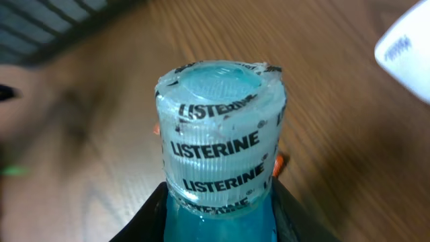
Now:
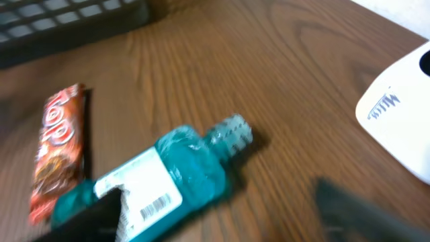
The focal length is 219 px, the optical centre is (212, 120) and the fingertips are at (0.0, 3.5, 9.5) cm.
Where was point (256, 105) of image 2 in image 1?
[289, 58]
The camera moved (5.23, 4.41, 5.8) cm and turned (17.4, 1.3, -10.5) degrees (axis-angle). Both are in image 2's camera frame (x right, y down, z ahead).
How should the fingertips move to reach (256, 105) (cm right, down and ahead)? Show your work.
In image 1: (289, 58)
Lens distortion: small
Corrected for the turn = (289, 58) rotated by (-17.4, -1.3, 10.5) degrees = (285, 140)
Shift in y = 140 − 105 = 35 px
Pixels from centre = 140 − 120 = 20 px
Depth = (focal length × move down − pixels from centre × move ahead) / shift = (219 × 4.41 − 20 × 5.8) / 35 = (965.79 − 116) / 35 = 849.79 / 35 = 24.3 cm
Right of the camera = (x − centre x) × depth / focal length = (256 − 212) × 24.3 / 219 = 4.9 cm
Down from the camera = (y − centre y) × depth / focal length = (105 − 120) × 24.3 / 219 = -1.7 cm
From the fingertips = (right, down, depth) − fingertips = (4.9, -1.7, 24.3) − (0.0, 3.5, 9.5) = (4.9, -5.2, 14.8) cm
Between the fingers? no
